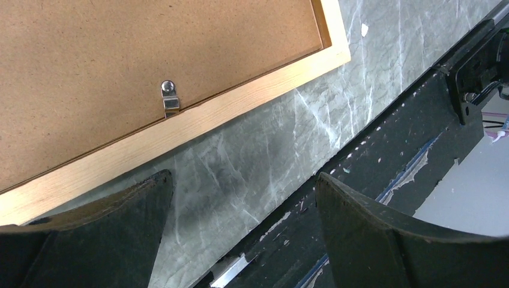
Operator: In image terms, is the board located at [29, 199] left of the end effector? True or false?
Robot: true
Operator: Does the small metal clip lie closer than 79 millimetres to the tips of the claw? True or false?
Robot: true
